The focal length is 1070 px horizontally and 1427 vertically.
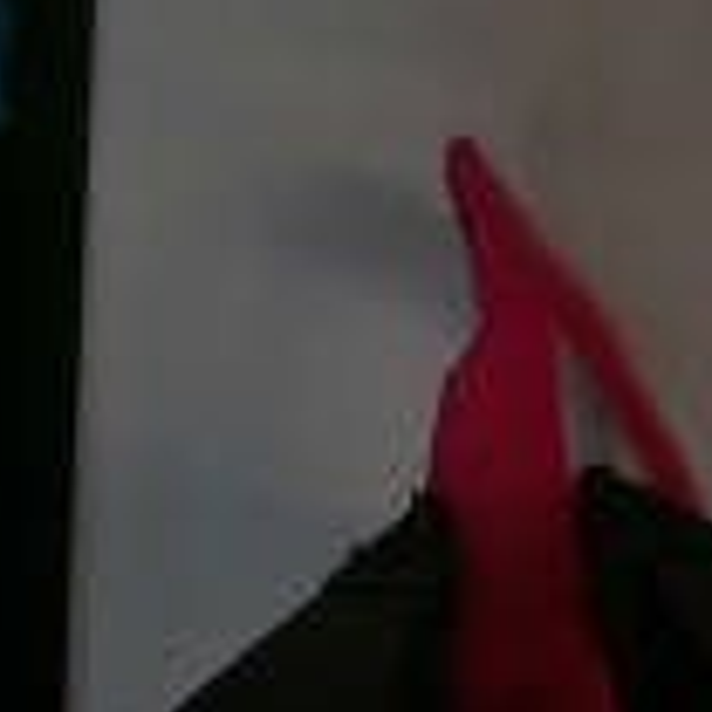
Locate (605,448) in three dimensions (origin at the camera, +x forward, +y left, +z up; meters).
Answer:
(0.245, -0.058, -0.016)

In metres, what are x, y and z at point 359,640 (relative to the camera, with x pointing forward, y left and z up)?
(0.102, -0.001, -0.020)

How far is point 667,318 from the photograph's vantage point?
0.242 meters

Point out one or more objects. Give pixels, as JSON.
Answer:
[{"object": "ring", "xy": [530, 510]}]

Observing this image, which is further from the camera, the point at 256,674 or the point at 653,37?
the point at 653,37

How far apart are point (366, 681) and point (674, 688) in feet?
0.105

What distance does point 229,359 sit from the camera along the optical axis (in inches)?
9.95

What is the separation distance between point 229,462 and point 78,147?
64 millimetres

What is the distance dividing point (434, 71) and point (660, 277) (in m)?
0.063

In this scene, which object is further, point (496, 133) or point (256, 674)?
point (496, 133)

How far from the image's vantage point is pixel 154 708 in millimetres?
260

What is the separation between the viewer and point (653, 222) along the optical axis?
0.791 feet

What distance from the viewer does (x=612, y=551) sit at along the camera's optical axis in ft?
0.397

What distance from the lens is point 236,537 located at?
0.255 m

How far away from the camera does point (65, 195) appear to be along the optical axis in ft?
0.835

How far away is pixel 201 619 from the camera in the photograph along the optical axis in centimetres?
25.7

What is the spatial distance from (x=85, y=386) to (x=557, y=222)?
0.369ft
